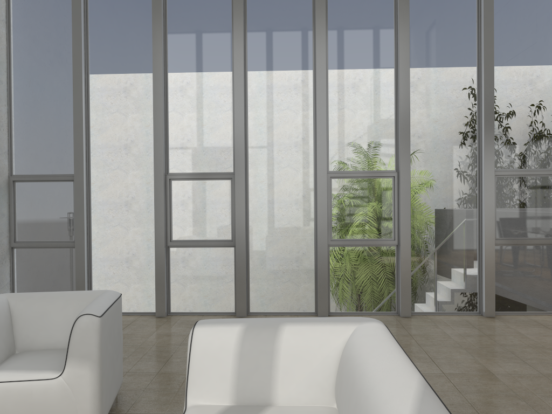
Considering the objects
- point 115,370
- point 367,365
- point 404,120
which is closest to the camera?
point 367,365

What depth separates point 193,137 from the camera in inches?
215

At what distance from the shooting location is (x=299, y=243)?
5430mm

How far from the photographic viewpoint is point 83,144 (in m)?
5.40

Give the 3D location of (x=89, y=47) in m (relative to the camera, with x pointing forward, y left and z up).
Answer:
(5.50, 2.14, 1.83)

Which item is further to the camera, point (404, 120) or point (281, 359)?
point (404, 120)

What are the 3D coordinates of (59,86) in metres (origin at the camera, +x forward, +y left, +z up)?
(5.52, 2.51, 1.39)

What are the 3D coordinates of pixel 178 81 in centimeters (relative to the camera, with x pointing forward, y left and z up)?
(546, 111, 144)

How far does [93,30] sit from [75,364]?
13.9 feet

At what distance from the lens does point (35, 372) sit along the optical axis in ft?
8.45

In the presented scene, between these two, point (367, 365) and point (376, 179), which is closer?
point (367, 365)

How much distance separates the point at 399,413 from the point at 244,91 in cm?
451

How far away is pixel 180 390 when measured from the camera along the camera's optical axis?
329 cm

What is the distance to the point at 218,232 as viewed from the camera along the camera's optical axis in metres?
5.47

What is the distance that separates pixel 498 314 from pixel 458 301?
46cm

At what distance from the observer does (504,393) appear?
318 cm

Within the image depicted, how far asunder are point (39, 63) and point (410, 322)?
5.08 metres

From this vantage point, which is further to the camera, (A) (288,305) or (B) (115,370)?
(A) (288,305)

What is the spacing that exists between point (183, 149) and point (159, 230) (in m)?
0.97

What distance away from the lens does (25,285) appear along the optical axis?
18.2 feet

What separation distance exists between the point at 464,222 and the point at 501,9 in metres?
2.40

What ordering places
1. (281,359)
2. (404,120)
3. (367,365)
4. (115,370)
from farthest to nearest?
(404,120) > (115,370) > (281,359) > (367,365)

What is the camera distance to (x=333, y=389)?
2.16 meters
